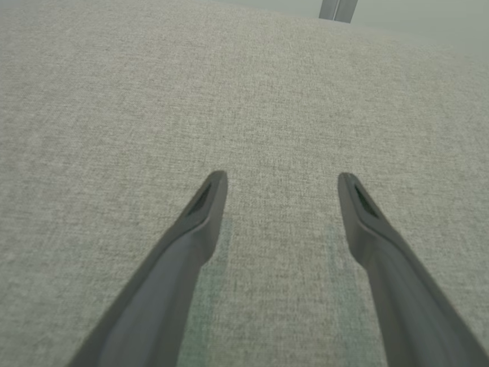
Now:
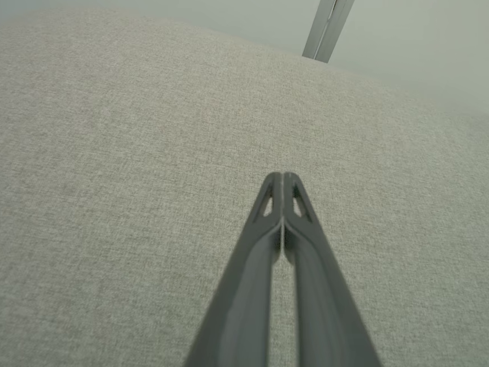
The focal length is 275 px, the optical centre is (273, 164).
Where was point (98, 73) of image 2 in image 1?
[35, 79]
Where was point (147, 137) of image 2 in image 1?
[95, 175]
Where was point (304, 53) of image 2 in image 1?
[320, 16]
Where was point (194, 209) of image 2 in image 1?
hidden
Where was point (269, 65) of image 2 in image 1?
[278, 35]
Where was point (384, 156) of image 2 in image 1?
[464, 156]
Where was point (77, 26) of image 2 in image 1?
[24, 17]
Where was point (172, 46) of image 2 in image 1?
[145, 25]
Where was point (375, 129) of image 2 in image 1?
[442, 113]
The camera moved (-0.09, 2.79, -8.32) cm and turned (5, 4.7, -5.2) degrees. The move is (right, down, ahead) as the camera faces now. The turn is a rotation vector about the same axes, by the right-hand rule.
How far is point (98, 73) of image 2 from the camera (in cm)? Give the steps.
In image 1: (35, 79)
Lens distortion: too large to triangulate
Estimated depth ≈ 24.2 cm
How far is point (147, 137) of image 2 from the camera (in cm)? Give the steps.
In image 1: (95, 175)
Lens distortion: small
With the camera's turn undone = (95, 175) rotated by (-5, -4.7, 5.2) degrees = (59, 182)
Shift in x = 59 − 147 = -88 px
Pixels from centre = 59 − 273 = -214 px
Depth = (focal length × move right − pixels from centre × move ahead) ÷ shift = (275 × (-0.09) − (-214) × (-8.32)) ÷ (-88) = (-24.75 − 1780.48) ÷ (-88) = -1805.23 ÷ (-88) = 20.5 cm
